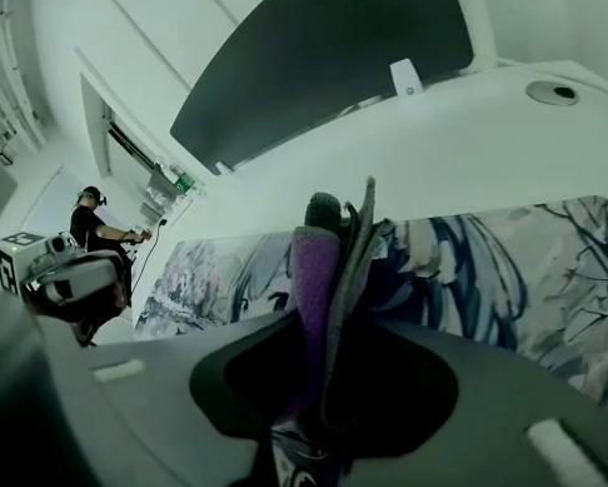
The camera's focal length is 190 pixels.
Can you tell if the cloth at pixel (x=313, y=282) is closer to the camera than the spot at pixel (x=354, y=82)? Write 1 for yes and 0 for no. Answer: 1
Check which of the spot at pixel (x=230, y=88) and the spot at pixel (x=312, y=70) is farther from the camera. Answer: the spot at pixel (x=230, y=88)
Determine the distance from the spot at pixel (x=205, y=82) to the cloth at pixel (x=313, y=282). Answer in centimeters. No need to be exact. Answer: 50cm
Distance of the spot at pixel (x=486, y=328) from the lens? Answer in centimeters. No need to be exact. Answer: 7cm
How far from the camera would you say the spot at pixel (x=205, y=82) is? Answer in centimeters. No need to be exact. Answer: 32cm
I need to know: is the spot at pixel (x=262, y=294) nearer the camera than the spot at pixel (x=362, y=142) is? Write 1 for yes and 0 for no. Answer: 1
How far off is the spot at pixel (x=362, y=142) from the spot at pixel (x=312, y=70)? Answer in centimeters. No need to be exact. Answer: 17cm
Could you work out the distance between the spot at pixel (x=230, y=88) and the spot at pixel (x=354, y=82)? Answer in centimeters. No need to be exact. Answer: 27cm
